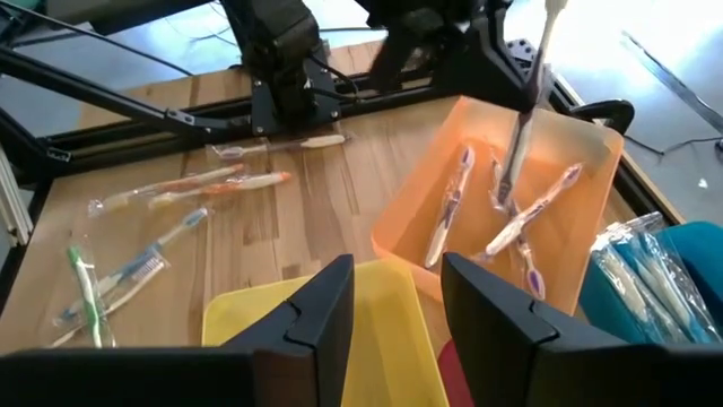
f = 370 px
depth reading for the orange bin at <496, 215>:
42.2cm.
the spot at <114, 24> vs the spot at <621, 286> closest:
The spot at <621, 286>.
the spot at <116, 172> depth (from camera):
51.1cm.
